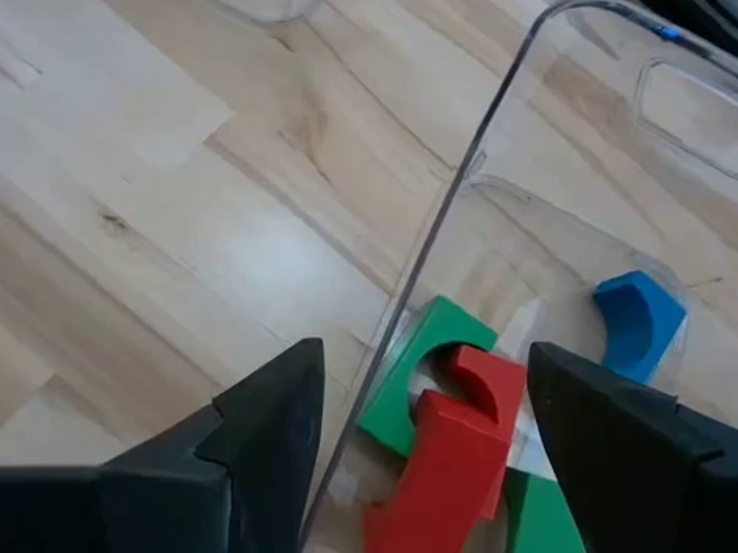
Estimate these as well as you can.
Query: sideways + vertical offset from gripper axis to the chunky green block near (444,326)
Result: Right: 1.2 centimetres, down: 3.5 centimetres.
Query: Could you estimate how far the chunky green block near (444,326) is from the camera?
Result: 20.2 centimetres.
